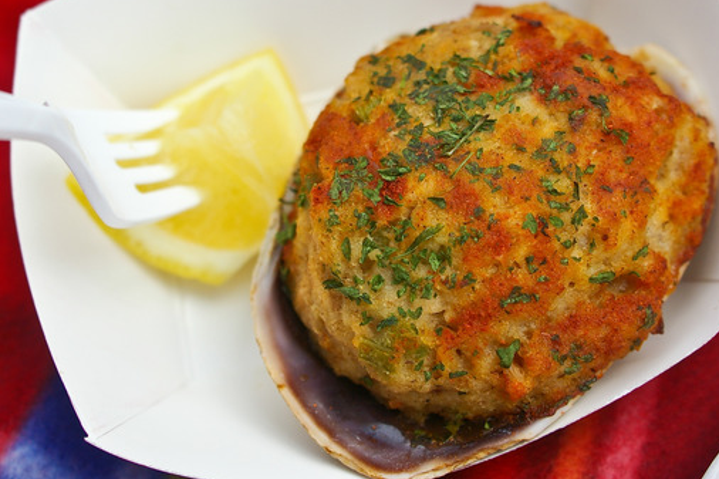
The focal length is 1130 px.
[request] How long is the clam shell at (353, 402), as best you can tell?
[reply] Taking its longest dimension, the clam shell at (353, 402) measures about 9.0 cm.
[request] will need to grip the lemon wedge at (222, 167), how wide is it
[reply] The true width of the lemon wedge at (222, 167) is 2.9 cm.
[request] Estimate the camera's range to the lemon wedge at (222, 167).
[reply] The estimated depth of the lemon wedge at (222, 167) from the camera is 21.9 cm.
